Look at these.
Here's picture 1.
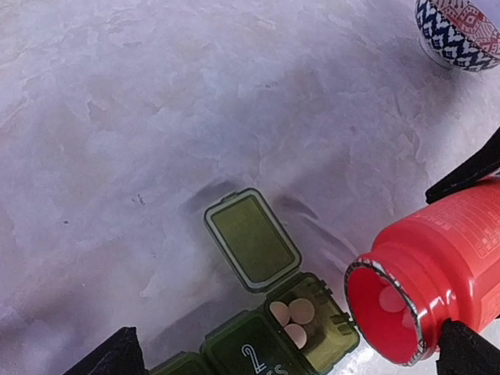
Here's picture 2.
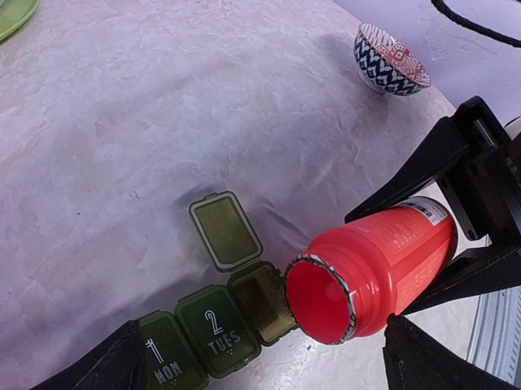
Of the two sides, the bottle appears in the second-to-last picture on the right.
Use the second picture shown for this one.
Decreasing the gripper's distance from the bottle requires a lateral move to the right.
